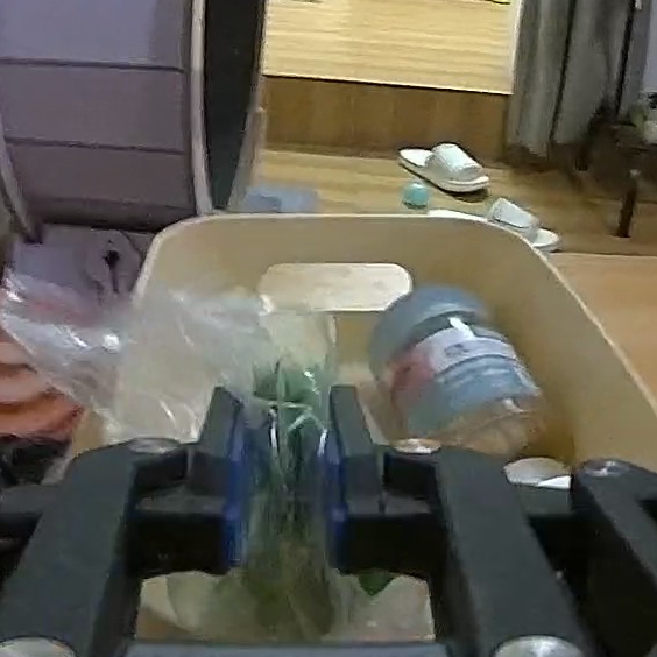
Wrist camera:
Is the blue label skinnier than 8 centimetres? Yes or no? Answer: yes
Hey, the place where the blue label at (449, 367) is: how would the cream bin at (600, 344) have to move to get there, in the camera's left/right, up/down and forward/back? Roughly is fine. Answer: 4 centimetres left, 1 centimetre down, 3 centimetres forward
